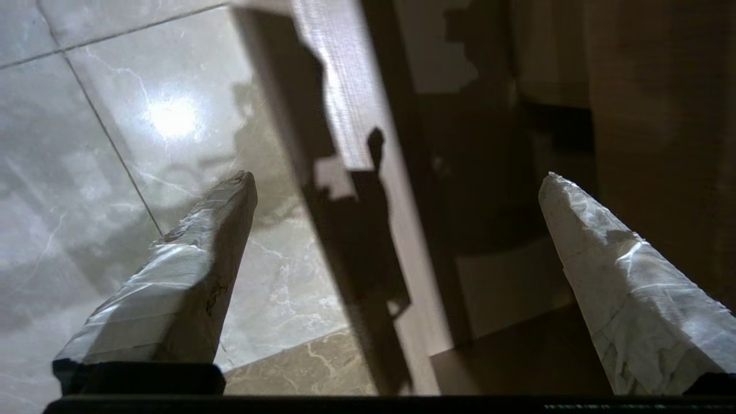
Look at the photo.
Guess how far point (x=597, y=31) is from the lens. (Unit: inches)

6.6

Guess how far point (x=112, y=381) is from the lens. (Unit: inches)

2.2

Guess how far point (x=435, y=79) is from the lens. (Unit: inches)

14.2

